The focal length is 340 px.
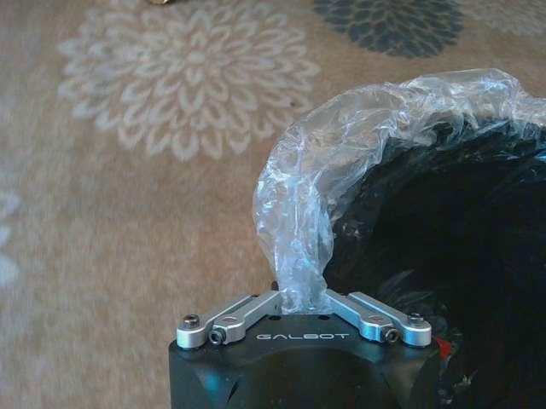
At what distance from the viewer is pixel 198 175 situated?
508 millimetres

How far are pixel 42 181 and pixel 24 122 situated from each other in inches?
4.48

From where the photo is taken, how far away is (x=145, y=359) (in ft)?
1.289

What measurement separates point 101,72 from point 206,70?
0.574 feet

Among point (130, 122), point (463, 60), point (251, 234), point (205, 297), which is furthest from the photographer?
point (463, 60)

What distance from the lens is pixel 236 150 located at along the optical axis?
1.768ft

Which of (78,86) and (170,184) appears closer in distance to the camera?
(170,184)

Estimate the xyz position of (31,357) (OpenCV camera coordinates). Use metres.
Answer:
(-0.276, 0.168, 0.377)

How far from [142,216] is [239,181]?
14.8 centimetres

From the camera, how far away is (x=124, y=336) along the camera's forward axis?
40.0 cm

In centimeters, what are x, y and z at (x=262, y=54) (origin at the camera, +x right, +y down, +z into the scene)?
(-2.4, -29.6, 64.2)

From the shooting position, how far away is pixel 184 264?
448 millimetres

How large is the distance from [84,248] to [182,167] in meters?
0.174

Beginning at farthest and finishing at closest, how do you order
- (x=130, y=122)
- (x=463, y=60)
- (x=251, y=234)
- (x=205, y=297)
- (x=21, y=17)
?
(x=463, y=60) > (x=21, y=17) > (x=130, y=122) > (x=251, y=234) > (x=205, y=297)

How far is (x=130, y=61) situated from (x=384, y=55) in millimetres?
495

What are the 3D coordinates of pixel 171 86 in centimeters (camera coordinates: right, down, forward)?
(-17.7, -21.1, 57.6)

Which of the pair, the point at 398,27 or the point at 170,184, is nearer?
the point at 170,184

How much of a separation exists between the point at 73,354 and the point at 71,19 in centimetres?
58.1

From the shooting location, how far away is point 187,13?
662mm

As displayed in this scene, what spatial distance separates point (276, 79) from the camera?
0.619 metres

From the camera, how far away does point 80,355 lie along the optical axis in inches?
15.14

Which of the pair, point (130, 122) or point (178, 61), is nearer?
point (130, 122)

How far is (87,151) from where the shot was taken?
499 millimetres
